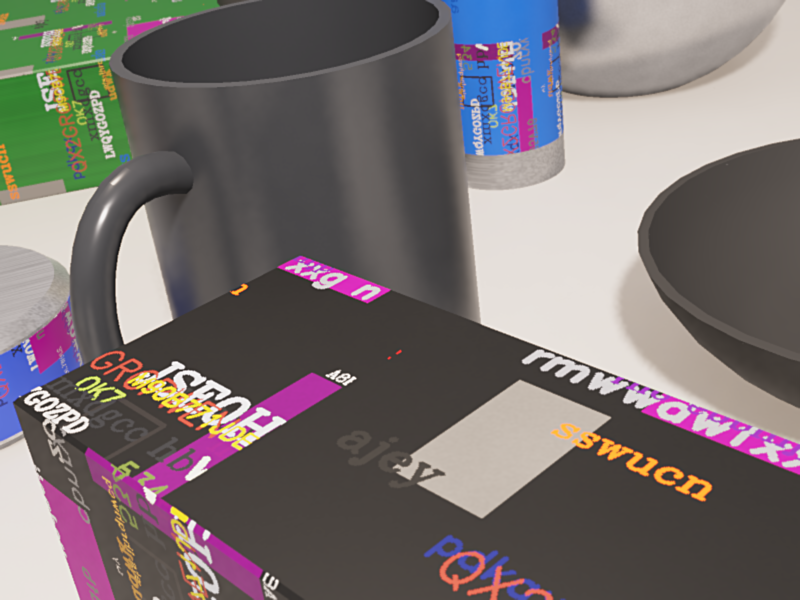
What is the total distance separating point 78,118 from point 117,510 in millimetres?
345

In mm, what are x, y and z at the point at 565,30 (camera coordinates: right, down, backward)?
(70, -115, -469)

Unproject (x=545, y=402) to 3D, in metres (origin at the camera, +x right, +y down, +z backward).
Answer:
(0.022, 0.015, -0.166)

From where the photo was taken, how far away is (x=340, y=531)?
14.5 cm

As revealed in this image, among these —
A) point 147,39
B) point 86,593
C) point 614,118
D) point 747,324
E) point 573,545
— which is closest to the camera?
point 573,545

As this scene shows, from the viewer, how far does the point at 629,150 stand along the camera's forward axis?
1.511 ft

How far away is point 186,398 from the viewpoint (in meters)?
0.179

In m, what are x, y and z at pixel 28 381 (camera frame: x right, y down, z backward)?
(-0.105, 0.023, -0.313)

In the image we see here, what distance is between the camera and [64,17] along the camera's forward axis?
555 mm

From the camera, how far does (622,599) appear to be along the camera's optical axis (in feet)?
0.422

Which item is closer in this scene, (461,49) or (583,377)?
(583,377)

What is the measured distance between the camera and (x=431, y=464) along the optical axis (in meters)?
0.156

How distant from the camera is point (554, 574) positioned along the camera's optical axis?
5.26 inches

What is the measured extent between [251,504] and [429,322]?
53mm

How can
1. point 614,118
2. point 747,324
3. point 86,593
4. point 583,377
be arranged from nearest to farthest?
point 583,377, point 86,593, point 747,324, point 614,118

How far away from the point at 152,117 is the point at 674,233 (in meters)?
0.154

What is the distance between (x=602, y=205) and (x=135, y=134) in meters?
0.209

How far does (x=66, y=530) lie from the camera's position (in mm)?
194

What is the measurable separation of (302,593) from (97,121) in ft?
1.264

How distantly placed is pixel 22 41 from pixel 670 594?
1.542 ft

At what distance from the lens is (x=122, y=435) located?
0.172 metres

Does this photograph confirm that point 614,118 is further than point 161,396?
Yes

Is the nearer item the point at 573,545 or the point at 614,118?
the point at 573,545
